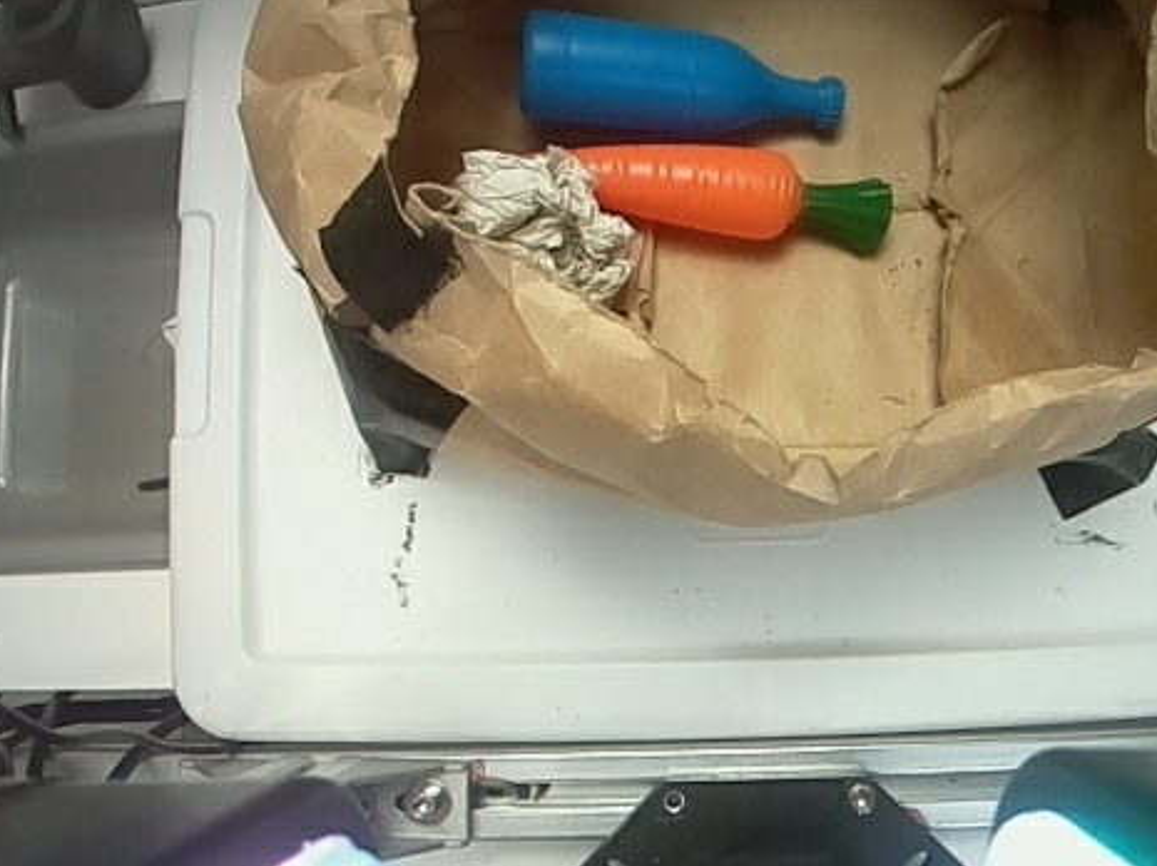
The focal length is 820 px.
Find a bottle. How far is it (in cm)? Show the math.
Position in the image: (590, 68)
Endpoints: (524, 63), (845, 101)
Size in the image = √((845 − 524)² + (101 − 63)²) = 323 px
Physical size ≈ 10.9 cm
Depth = focal length × physical size / size in the image = 820 × 10.9 / 323 = 27.7 cm
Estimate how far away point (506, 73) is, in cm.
29.1
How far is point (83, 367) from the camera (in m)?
0.308
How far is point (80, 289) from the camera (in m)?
0.310
